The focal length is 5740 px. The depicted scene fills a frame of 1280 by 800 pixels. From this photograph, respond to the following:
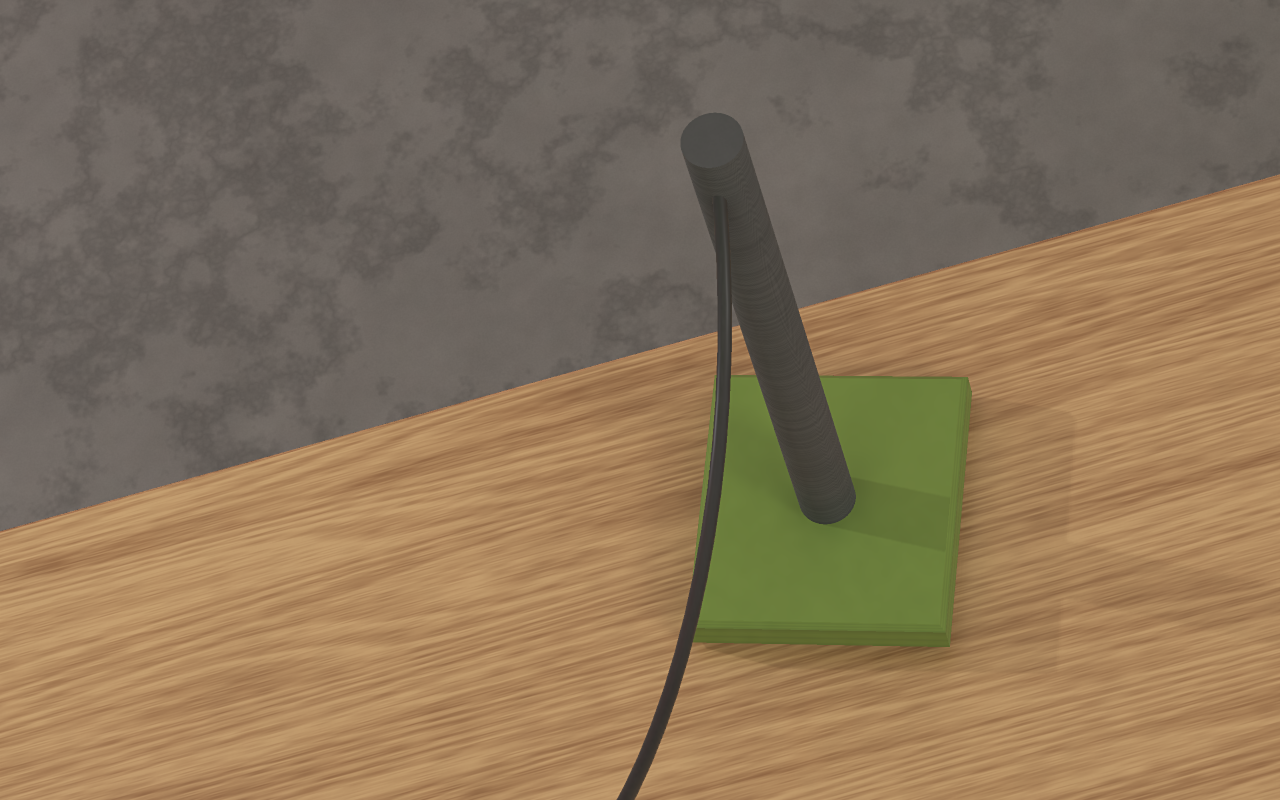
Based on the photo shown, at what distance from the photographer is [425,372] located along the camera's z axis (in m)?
2.865

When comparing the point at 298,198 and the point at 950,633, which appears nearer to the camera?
the point at 950,633

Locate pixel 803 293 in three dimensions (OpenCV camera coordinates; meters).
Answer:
(0.081, -0.053, 2.848)

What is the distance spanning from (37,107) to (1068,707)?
4.069 feet

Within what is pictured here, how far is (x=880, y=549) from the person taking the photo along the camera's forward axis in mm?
1877

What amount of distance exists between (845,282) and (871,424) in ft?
3.118

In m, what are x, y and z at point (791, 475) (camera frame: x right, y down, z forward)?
(0.049, 0.025, 1.863)

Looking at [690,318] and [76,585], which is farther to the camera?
[690,318]

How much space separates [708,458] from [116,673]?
8.33 inches

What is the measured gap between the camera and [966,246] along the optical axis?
111.98 inches

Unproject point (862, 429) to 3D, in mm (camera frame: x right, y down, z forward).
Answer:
(74, 10, 1899)

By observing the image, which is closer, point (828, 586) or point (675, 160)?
point (828, 586)

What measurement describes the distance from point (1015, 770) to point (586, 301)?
104.5 cm

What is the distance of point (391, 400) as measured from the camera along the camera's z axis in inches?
112.62

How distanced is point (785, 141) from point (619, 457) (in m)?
0.979

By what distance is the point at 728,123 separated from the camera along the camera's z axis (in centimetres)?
169.0

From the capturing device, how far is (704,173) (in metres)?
1.688

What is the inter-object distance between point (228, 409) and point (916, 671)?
1051 mm

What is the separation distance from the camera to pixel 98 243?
2.935m

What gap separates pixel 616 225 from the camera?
9.468 feet

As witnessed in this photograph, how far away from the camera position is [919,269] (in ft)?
9.327
